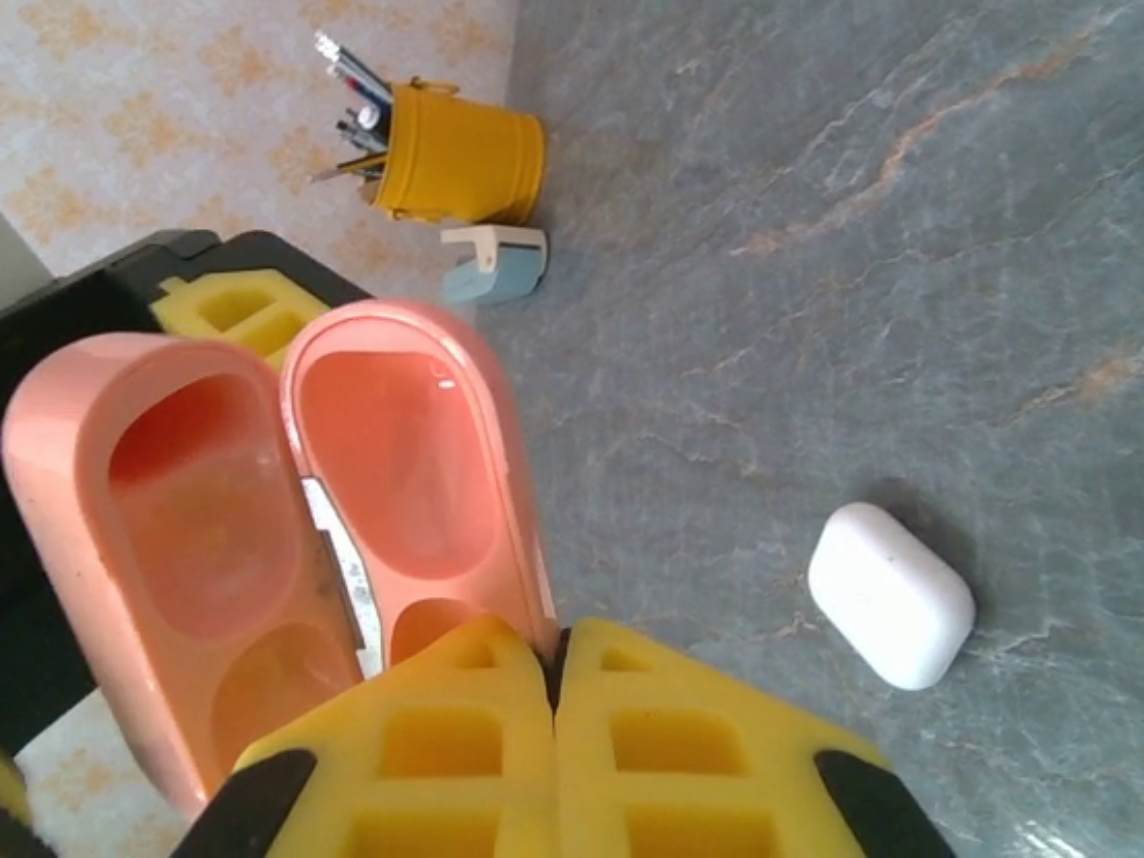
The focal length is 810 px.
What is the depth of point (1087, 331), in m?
0.230
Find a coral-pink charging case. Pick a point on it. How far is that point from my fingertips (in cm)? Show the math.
Where the fingertips would meet: at (565, 659), depth ≈ 9.3 cm
Coral-pink charging case: at (162, 453), depth ≈ 8.0 cm
Forward = object depth - fingertip depth = 8.0 - 9.3 = -1.3 cm
Right of the fingertips ≈ -4.0 cm
Down from the fingertips ≈ -2.5 cm
Total distance = √(forward² + right² + down²) = √((-1.3)² + (-4.0)² + (-2.5)²) = 4.9 cm
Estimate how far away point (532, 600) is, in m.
0.079
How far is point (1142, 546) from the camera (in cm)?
21.1
